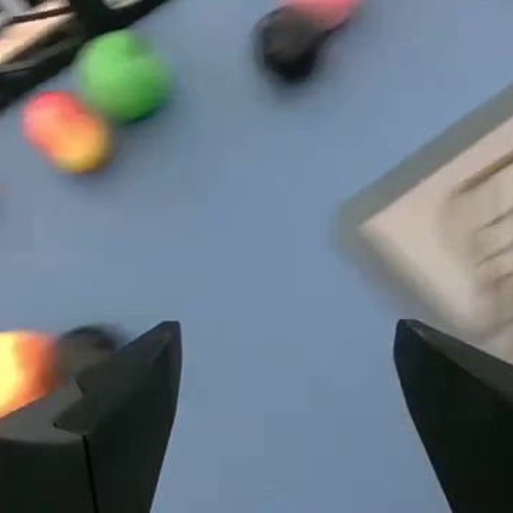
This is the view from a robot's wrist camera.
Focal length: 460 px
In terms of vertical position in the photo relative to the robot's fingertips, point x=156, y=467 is further down.
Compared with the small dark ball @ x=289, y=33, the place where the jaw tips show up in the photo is lower.
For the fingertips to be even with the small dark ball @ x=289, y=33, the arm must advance 35 centimeters.
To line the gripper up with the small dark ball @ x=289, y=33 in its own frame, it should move 3 centimeters right and 10 centimeters up.
